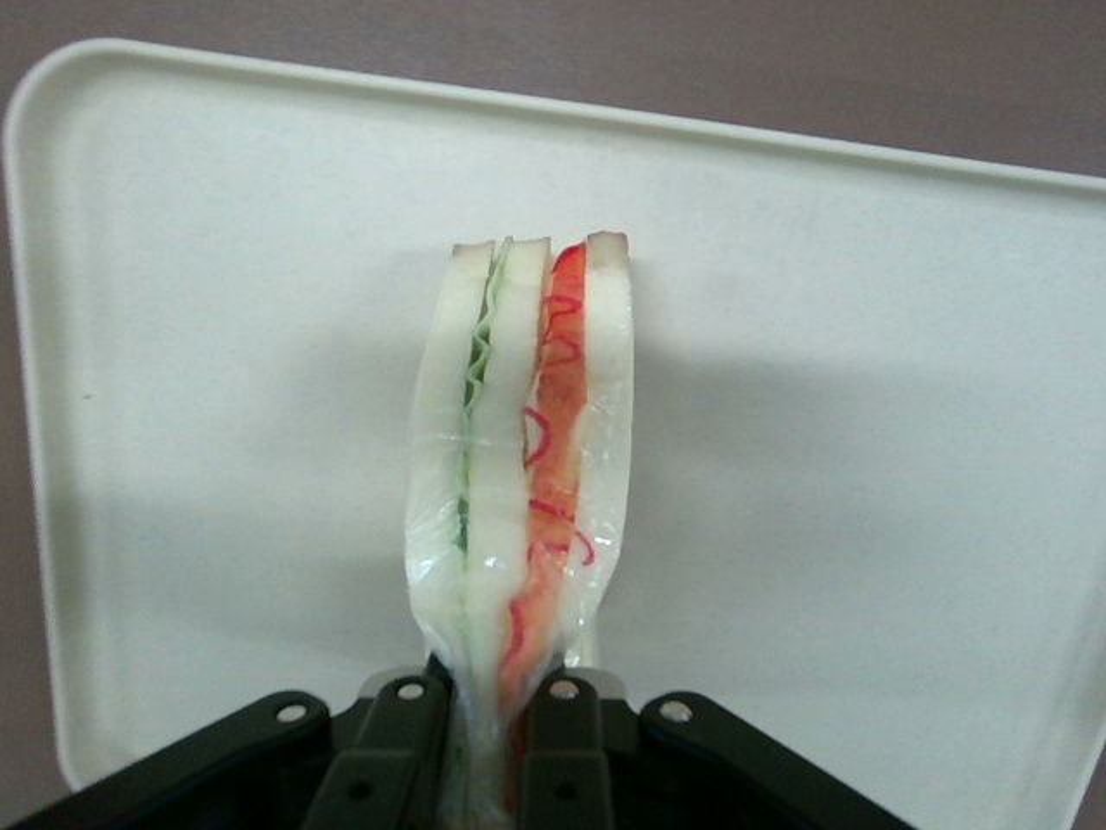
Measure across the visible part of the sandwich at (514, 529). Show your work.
Actual size ≈ 4.4 cm
Edge pixels: (404, 523), (622, 536)
Size in the image = √((622 - 404)² + (536 - 523)²) = 218 px
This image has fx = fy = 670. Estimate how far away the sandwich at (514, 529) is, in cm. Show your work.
Depth = focal length × actual size / size in the image = 670 × 4.4 / 218 = 13.5 cm
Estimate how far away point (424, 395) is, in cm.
14.8
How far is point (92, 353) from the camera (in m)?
0.210
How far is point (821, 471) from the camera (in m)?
0.226
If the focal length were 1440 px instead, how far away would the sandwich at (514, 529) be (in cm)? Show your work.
Depth = focal length × actual size / size in the image = 1440 × 4.4 / 218 = 29.1 cm
